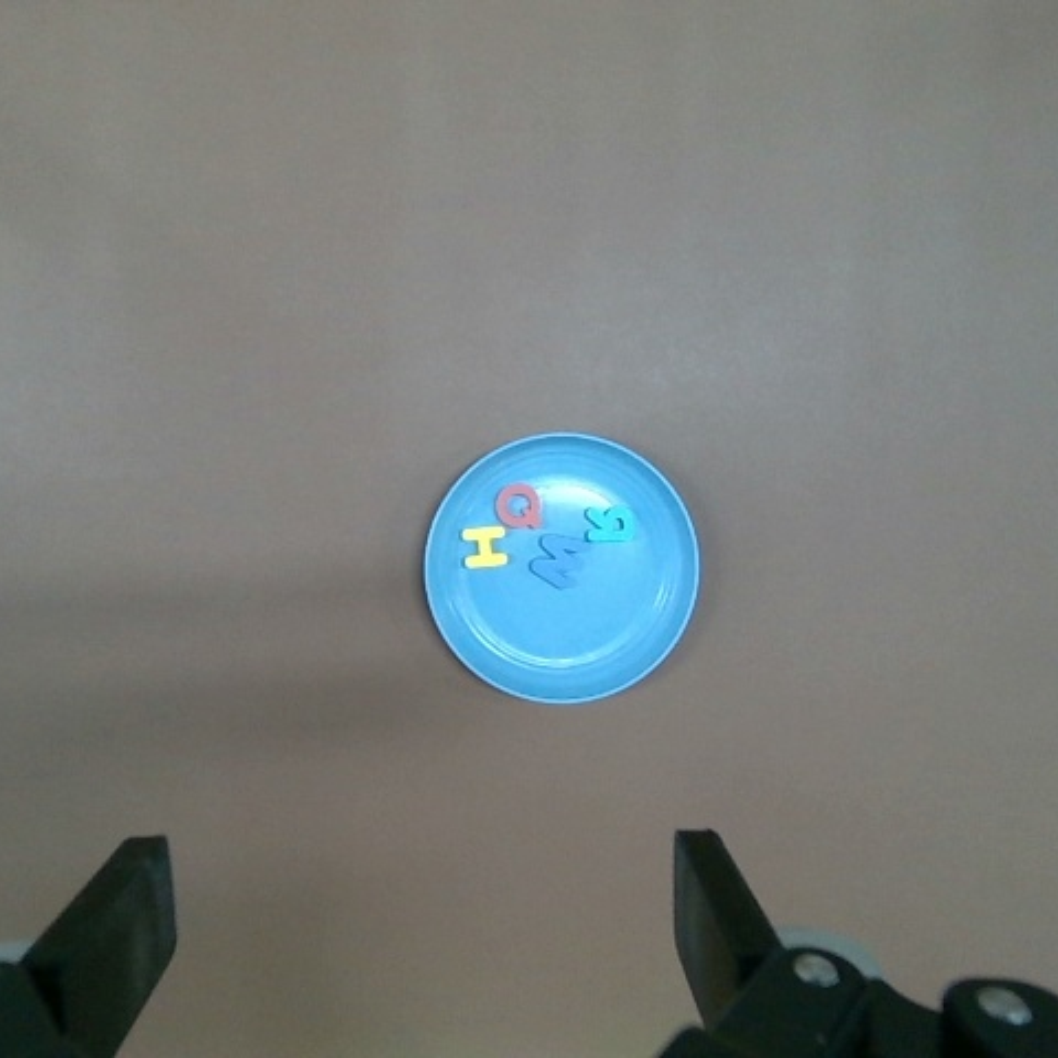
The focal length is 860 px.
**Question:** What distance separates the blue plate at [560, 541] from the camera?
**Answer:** approximately 24.7 inches

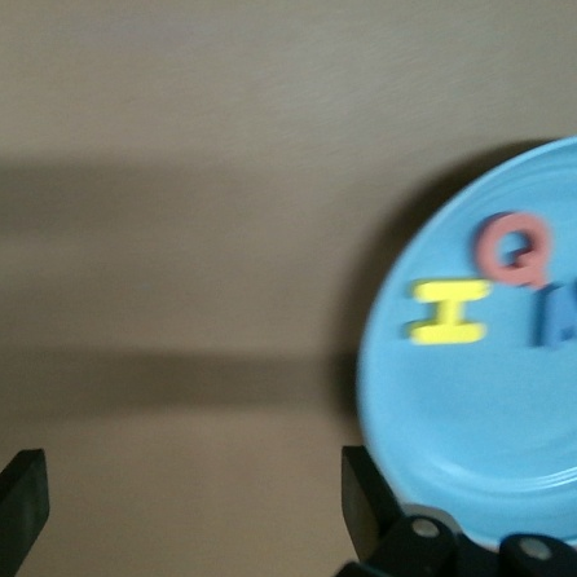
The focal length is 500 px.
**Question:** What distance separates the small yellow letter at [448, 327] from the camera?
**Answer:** approximately 8.7 inches

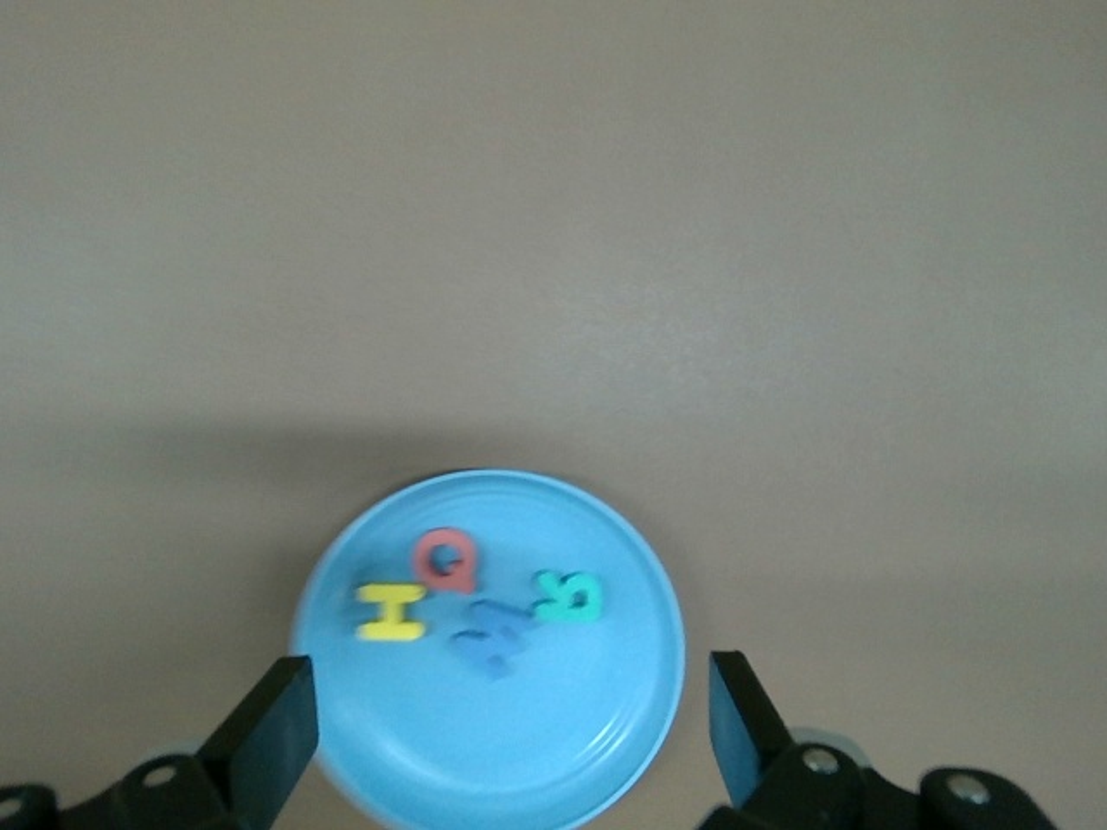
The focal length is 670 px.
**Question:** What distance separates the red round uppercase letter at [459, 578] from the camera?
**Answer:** approximately 13.8 inches

